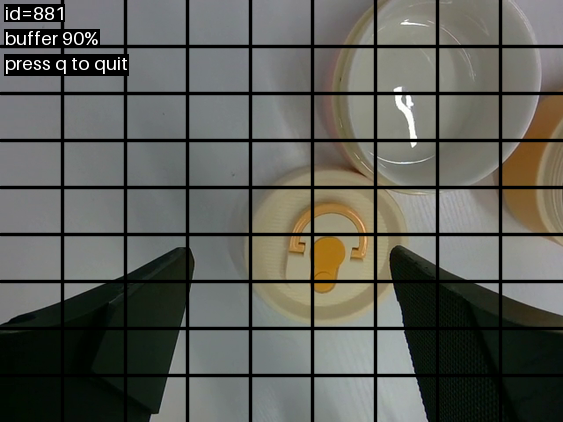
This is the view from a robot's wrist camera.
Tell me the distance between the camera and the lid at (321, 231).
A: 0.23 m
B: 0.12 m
A: 0.23 m
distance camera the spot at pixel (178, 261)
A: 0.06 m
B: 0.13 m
B: 0.13 m
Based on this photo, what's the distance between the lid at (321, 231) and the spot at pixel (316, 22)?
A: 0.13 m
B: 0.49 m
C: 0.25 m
A: 0.13 m
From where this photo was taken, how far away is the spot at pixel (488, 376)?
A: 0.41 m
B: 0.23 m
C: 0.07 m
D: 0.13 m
C: 0.07 m
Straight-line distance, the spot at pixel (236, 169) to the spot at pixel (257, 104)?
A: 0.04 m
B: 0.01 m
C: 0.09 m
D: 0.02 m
A: 0.04 m
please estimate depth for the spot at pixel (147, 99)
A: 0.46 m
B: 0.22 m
B: 0.22 m
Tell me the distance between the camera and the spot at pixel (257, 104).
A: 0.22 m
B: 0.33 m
A: 0.22 m
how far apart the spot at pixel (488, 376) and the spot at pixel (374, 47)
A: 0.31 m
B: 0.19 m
B: 0.19 m
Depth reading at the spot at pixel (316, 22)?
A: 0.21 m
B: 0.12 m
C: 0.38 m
A: 0.21 m
